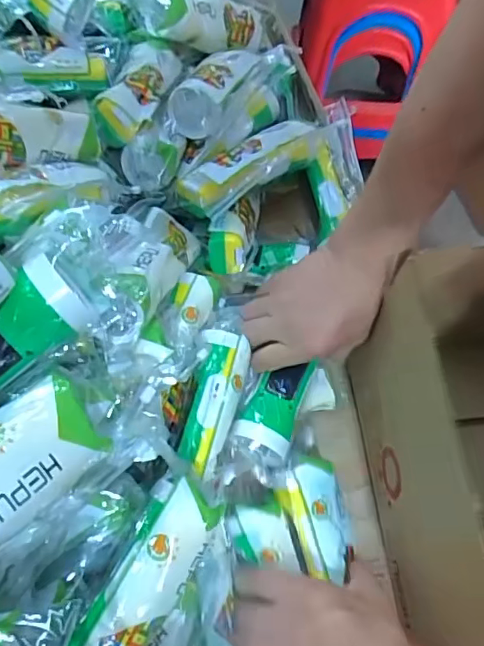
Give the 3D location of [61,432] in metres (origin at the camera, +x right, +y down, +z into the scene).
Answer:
(-0.095, 0.058, 0.266)

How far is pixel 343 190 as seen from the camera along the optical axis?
22.97 inches

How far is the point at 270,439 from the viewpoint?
0.45m

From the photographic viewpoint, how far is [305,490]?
453 millimetres

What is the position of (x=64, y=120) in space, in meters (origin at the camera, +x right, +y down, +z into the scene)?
(-0.145, -0.165, 0.425)

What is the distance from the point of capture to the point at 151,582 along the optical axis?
0.34 meters

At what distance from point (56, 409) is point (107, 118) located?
330mm

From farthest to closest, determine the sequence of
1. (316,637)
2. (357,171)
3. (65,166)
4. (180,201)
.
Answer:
(357,171) > (180,201) > (65,166) > (316,637)

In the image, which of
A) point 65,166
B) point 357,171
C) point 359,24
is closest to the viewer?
point 65,166

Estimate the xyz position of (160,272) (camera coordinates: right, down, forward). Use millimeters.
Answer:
(-64, -39, 404)

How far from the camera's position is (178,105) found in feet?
1.73

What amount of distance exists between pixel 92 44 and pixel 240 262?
289mm

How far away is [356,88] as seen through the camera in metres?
1.93

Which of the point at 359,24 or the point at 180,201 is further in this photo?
the point at 359,24

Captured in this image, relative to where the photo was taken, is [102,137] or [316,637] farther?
[102,137]

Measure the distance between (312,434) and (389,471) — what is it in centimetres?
8.8

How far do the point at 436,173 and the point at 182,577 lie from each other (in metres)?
0.33

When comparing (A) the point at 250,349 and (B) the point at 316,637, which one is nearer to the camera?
(B) the point at 316,637

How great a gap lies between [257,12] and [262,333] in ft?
1.54

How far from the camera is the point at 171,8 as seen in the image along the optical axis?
1.931 ft

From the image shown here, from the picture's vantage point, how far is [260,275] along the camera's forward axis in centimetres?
57.5

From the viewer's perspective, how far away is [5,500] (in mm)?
241

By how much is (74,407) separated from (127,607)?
0.506 feet
